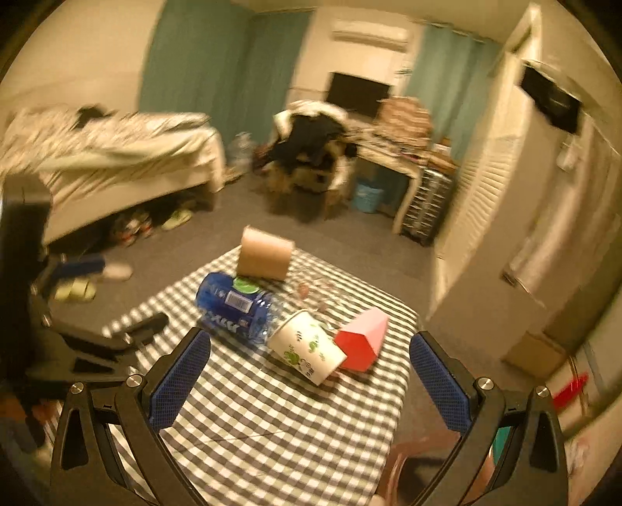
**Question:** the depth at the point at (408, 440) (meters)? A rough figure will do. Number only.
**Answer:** 0.65

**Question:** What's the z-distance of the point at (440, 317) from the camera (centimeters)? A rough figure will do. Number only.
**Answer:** 117

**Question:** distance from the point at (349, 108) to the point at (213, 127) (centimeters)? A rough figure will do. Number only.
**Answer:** 192

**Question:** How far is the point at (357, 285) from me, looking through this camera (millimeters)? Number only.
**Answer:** 481

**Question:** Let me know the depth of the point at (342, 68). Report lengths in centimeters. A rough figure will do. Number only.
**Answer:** 210

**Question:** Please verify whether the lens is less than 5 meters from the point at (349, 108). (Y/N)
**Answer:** Y.

